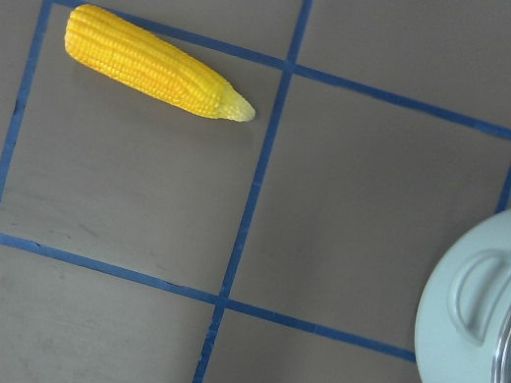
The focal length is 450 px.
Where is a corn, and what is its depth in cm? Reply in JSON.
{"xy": [103, 41], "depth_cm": 39.2}
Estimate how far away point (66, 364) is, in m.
0.451
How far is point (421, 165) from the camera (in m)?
0.446
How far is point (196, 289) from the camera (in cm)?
44.9
